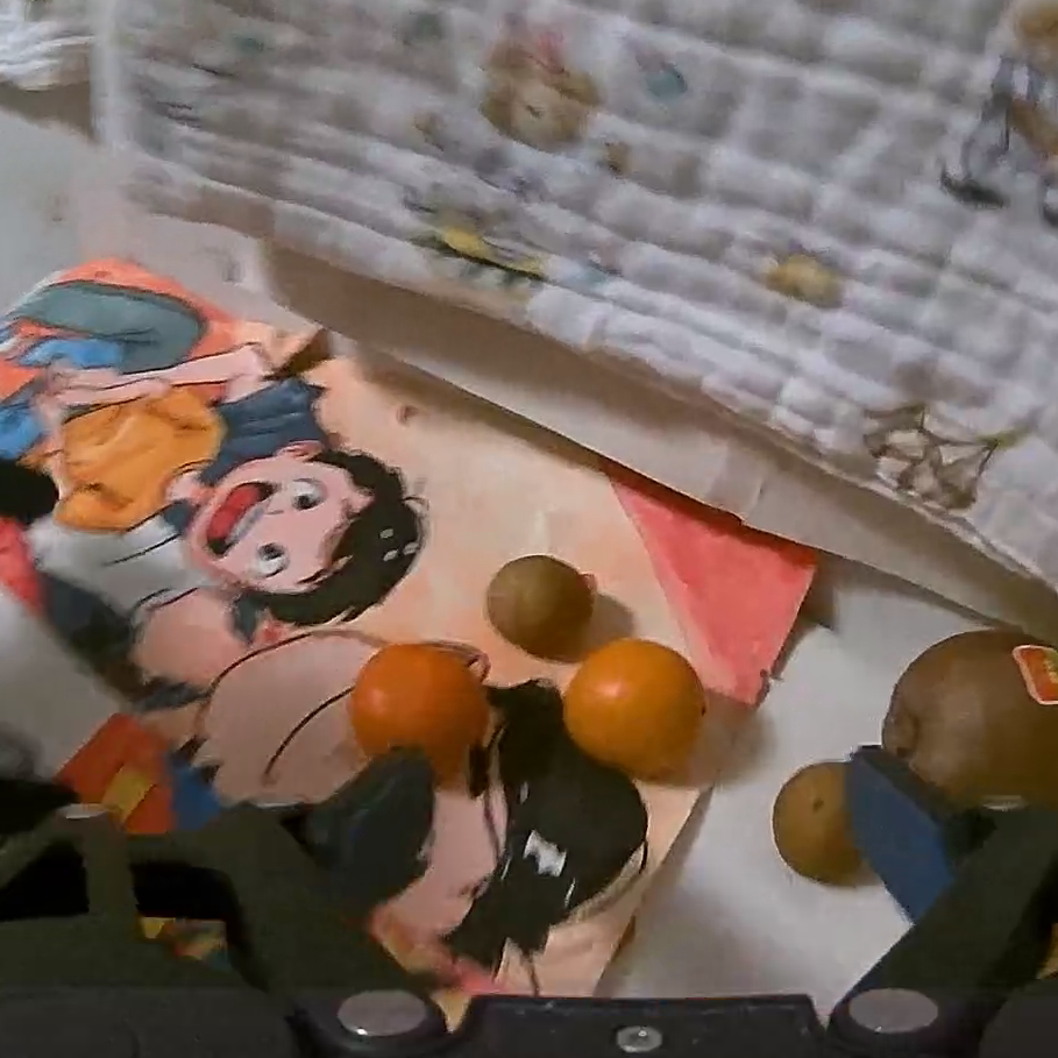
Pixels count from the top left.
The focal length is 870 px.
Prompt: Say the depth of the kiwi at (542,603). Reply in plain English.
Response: 9.3 inches or so.

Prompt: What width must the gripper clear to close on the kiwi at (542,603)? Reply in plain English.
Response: Around 1.2 inches, I'd say.

